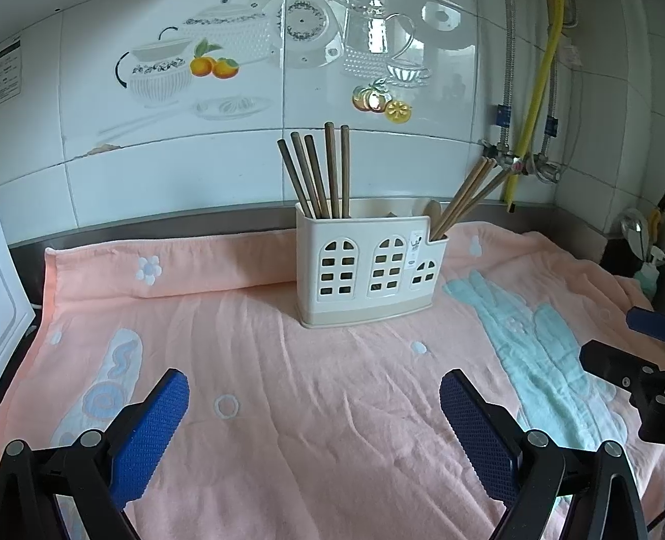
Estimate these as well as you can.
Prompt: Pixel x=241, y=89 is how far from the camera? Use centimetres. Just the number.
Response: 35.6

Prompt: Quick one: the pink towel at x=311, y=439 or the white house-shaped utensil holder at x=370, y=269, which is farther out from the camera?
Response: white house-shaped utensil holder

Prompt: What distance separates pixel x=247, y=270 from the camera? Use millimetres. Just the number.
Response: 429

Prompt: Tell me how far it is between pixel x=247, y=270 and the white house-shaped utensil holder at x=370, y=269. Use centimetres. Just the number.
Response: 17.6

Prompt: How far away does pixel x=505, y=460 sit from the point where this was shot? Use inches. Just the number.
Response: 2.4

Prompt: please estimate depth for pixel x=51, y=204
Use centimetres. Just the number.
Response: 32.6

